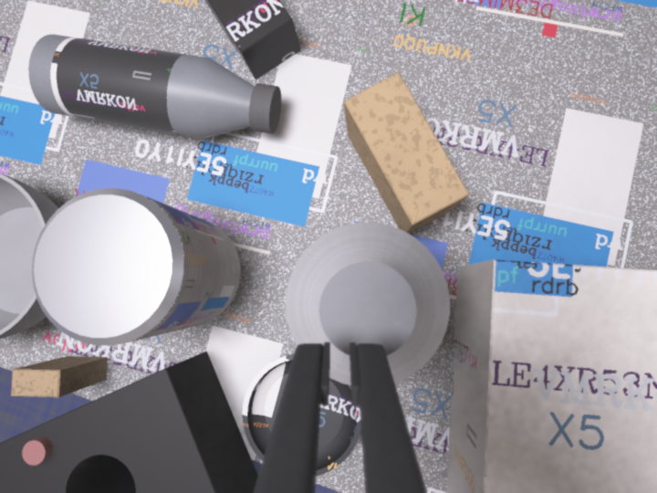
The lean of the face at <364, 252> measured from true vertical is 32 degrees.
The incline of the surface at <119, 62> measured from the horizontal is 13 degrees.
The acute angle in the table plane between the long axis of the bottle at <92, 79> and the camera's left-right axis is 11 degrees.
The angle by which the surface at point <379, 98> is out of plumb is 90 degrees.
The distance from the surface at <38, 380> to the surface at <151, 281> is 12.2 cm.
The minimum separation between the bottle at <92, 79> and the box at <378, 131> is 4.7 cm.
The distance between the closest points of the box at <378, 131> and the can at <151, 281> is 10.3 cm.
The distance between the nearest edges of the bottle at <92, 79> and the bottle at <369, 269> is 8.7 cm.
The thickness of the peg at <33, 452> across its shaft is 1.3 cm.
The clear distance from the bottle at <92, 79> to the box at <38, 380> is 15.6 cm.
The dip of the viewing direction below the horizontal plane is 84 degrees.
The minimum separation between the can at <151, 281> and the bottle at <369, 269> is 5.1 cm.
